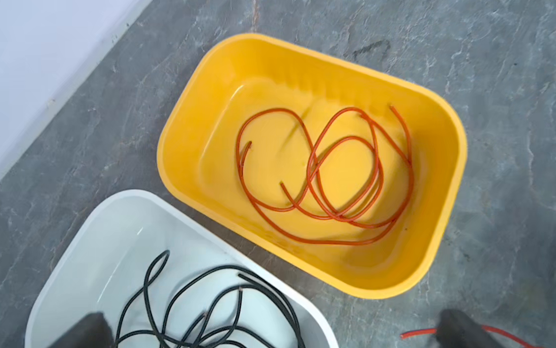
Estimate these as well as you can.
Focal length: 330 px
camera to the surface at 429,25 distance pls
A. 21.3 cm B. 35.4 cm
B.

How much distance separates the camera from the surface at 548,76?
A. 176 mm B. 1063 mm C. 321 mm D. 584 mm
C.

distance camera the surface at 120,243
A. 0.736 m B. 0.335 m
B.

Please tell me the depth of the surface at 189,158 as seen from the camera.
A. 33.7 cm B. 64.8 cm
A.

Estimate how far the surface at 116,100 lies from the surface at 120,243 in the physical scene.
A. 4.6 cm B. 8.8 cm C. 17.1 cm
C.

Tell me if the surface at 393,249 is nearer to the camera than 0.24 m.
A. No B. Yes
A.

